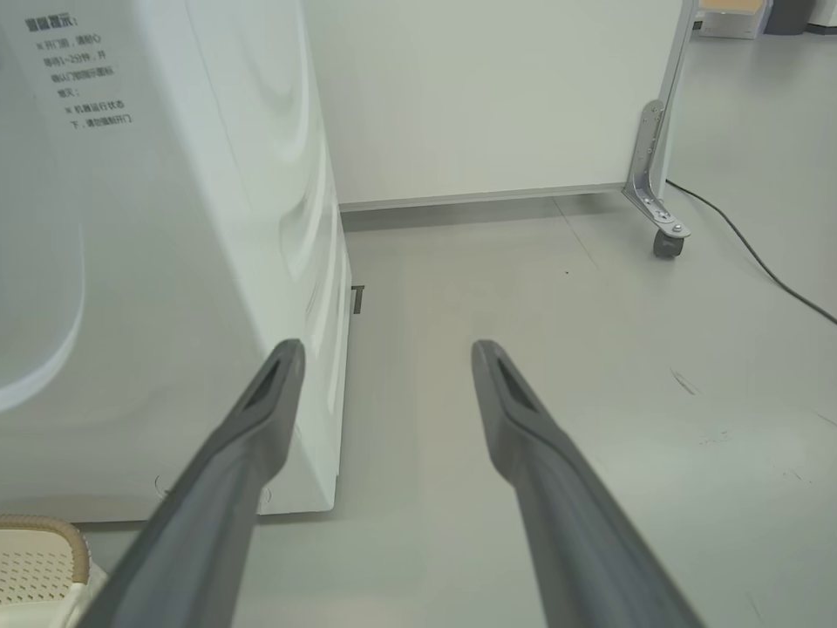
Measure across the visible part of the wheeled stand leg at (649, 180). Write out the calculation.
Actual span ≈ 24.2 cm
Opposite edges: (639, 127), (665, 257)
Apparent span = √((665 - 639)² + (257 - 127)²) = 133 px
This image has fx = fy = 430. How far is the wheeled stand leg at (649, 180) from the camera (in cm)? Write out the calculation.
Depth = focal length · actual span / apparent span = 430 · 24.2 / 133 = 78.2 cm
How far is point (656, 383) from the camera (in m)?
0.550
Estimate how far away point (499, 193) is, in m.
0.836
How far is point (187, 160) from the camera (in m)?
0.205
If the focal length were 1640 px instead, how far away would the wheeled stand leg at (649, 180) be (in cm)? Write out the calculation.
Depth = focal length · actual span / apparent span = 1640 · 24.2 / 133 = 298.4 cm
